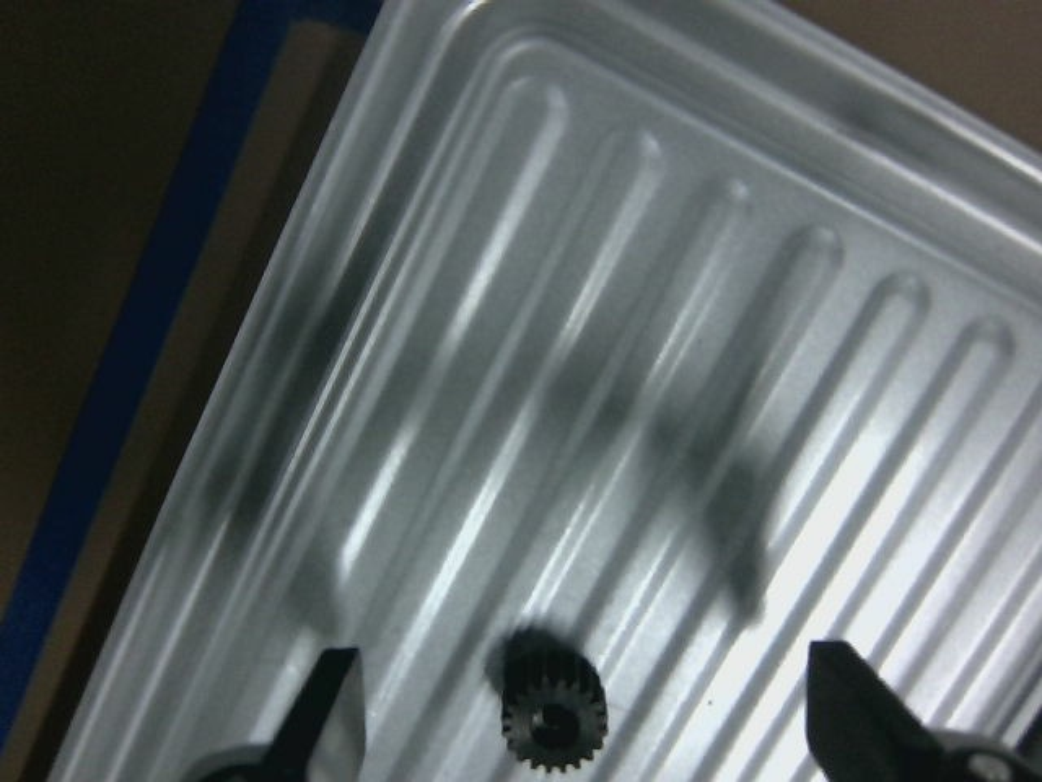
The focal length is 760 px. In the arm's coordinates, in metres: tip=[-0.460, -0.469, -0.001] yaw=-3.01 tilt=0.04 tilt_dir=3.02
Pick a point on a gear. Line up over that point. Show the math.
Gear: at (556, 709)
Going straight down, the gripper lands at: (580, 663)
Gap right in the image ~ -0.006 m
Gap up in the image ~ -0.006 m
Image right, in the arm's axes = (cos(yaw), sin(yaw)) = (cos(-3.01), sin(-3.01)) = (-0.991, -0.131)
Image up, in the arm's axes = (-sin(yaw), cos(yaw)) = (0.131, -0.991)
Move = gap right * image right + gap up * image up = -0.006 * (-0.991, -0.131) + (-0.006) * (0.131, -0.991) = (0.005, 0.007) m
Goal = tip + move = (-0.460, -0.469) + (0.005, 0.007) = (-0.455, -0.462) m
Length of the move = sqrt(0.005**2 + 0.007**2) = 0.009 m
Lined up to begin with (within 0.02 m)? 0.009 < 0.02, so yes
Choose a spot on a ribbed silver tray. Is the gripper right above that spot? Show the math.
Ribbed silver tray: at (639, 351)
Going straight down, the gripper lands at: (580, 663)
Gap right in the image ~ 0.013 m
Gap up in the image ~ 0.066 m
Image right, in the arm's axes = (cos(yaw), sin(yaw)) = (cos(-3.01), sin(-3.01)) = (-0.991, -0.131)
Image up, in the arm's axes = (-sin(yaw), cos(yaw)) = (0.131, -0.991)
Move = gap right * image right + gap up * image up = 0.013 * (-0.991, -0.131) + 0.066 * (0.131, -0.991) = (-0.004, -0.067) m
Goal = tip + move = (-0.460, -0.469) + (-0.004, -0.067) = (-0.464, -0.536) m
Length of the move = sqrt((-0.004)**2 + (-0.067)**2) = 0.067 m
Lined up (within 0.02 m)? 0.067 >= 0.02, so no
